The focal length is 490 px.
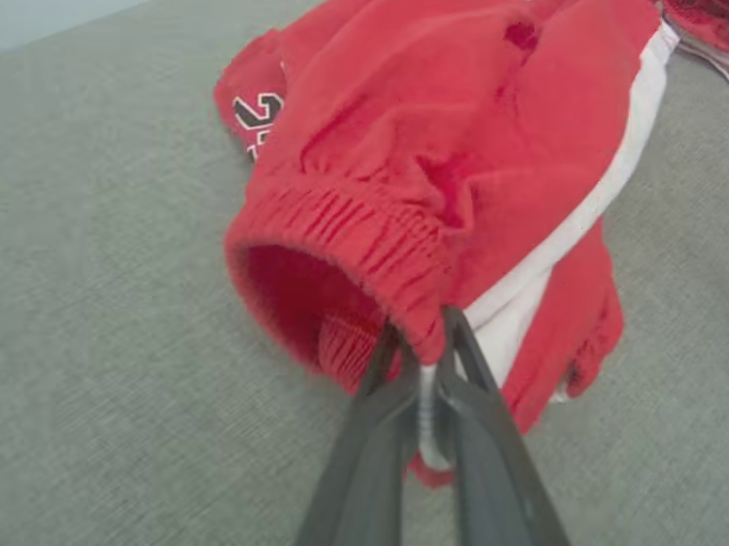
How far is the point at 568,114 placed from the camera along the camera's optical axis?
0.13 metres

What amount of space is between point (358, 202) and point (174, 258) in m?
0.11

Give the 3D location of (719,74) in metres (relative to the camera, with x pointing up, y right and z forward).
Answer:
(0.125, 0.221, 0.282)

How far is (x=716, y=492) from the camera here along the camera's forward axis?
0.495 feet

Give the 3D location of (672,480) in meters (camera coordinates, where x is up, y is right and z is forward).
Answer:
(-0.072, 0.107, 0.151)

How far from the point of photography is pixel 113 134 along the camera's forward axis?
23.4cm

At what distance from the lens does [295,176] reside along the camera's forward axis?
109 mm

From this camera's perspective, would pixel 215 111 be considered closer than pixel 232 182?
No

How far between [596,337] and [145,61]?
27.1 cm

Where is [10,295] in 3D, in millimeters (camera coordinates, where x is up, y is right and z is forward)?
(-8, -125, 178)

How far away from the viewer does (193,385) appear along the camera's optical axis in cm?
15.9

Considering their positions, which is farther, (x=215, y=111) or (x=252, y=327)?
(x=215, y=111)

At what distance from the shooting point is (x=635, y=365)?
0.564ft

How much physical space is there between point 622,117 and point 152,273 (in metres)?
0.17

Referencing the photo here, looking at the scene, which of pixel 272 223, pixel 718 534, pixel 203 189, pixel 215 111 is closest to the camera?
pixel 272 223

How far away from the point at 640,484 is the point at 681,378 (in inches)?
1.88

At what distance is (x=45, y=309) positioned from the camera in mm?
175

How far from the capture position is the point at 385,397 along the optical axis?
78mm

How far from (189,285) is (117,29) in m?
0.22

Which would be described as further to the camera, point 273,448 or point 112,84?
point 112,84

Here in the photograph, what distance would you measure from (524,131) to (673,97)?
20.1cm

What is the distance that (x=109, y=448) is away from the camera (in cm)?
14.7

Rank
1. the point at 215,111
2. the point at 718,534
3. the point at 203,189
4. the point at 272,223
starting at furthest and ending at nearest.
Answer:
1. the point at 215,111
2. the point at 203,189
3. the point at 718,534
4. the point at 272,223
